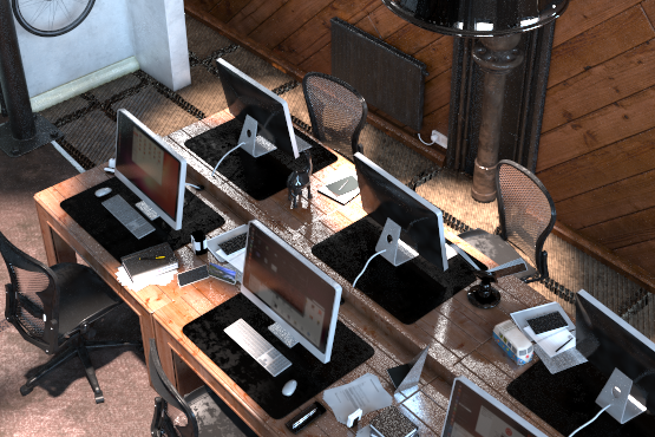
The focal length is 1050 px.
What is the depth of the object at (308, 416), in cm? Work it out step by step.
Edges: (288, 430), (323, 404)
Real size ≈ 21.6 cm
Size in pixels = √((323 - 288)² + (430 - 404)²) = 44 px
Distance = focal length · real size / size in pixels = 1050 · 21.6 / 44 = 515.5 cm
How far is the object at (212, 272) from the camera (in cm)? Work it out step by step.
Edges: (177, 274), (238, 274)
Real size ≈ 35.1 cm
Size in pixels = 238 - 177 = 61 px
Distance = focal length · real size / size in pixels = 1050 · 35.1 / 61 = 604.2 cm
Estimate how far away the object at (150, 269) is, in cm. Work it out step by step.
Edges: (117, 279), (176, 260)
Real size ≈ 36.0 cm
Size in pixels = √((176 - 117)² + (279 - 260)²) = 62 px
Distance = focal length · real size / size in pixels = 1050 · 36.0 / 62 = 609.7 cm
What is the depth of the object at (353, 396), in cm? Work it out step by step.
Edges: (332, 411), (381, 384)
Real size ≈ 28.6 cm
Size in pixels = √((381 - 332)² + (411 - 384)²) = 56 px
Distance = focal length · real size / size in pixels = 1050 · 28.6 / 56 = 536.2 cm
